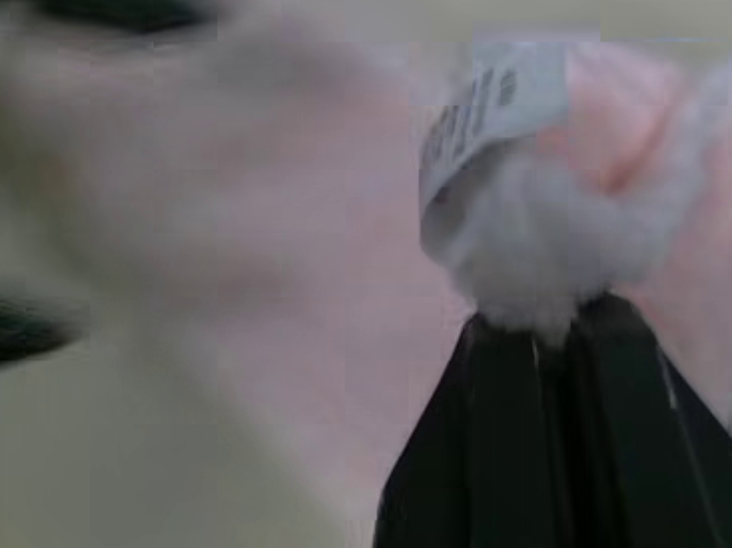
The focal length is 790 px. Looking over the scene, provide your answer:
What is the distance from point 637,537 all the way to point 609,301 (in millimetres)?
26

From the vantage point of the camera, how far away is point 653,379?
6.7 cm

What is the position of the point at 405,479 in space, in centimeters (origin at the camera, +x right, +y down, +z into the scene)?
(0.3, 1.7, 6.7)

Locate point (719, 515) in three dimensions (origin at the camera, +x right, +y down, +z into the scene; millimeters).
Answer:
(28, 19, 59)

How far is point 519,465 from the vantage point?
6.3 cm

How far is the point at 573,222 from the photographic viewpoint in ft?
0.26

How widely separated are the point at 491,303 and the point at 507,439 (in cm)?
1.8

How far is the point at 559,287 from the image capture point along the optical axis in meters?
0.08

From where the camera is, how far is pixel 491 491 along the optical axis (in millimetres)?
62

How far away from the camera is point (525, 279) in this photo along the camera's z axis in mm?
78

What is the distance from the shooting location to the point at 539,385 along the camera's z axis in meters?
0.07

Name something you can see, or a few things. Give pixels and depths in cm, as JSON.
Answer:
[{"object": "small tag", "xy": [477, 126], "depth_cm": 8.6}]

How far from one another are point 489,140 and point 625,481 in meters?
0.04

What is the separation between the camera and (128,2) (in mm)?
179
